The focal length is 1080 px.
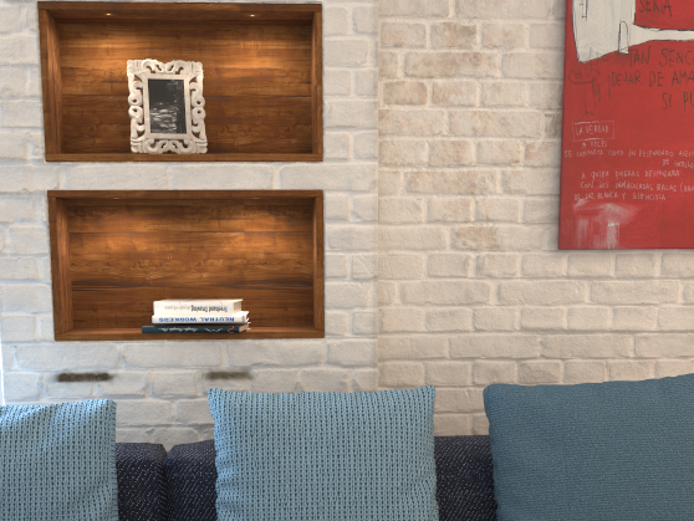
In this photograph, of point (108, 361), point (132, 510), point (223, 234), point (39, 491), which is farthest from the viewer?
point (223, 234)

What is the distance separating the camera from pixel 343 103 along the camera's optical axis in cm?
279

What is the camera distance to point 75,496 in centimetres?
233

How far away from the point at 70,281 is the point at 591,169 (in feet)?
4.65

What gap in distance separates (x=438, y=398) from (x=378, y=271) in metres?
0.39

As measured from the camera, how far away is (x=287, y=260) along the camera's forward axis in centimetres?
296

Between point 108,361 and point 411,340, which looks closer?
point 108,361

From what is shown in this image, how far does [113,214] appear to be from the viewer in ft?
9.58

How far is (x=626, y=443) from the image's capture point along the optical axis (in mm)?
2425

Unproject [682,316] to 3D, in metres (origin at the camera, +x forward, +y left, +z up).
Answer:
(3.05, -0.93, -0.16)

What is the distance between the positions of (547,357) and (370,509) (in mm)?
894

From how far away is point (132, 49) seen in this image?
2920 mm

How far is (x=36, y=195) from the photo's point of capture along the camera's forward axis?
2.73 meters

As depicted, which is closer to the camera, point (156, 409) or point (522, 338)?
point (156, 409)

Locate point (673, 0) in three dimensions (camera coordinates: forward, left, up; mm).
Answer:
(3003, -851, 664)

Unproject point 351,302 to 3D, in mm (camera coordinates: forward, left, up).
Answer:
(2799, -11, -110)

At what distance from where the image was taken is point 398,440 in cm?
240

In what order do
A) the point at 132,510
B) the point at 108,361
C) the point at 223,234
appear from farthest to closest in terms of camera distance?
the point at 223,234 > the point at 108,361 > the point at 132,510

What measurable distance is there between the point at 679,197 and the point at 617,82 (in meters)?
0.35

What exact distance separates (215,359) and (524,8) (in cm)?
123

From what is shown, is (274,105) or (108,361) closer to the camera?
(108,361)

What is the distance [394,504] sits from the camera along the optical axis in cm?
235

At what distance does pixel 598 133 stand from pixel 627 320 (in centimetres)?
51
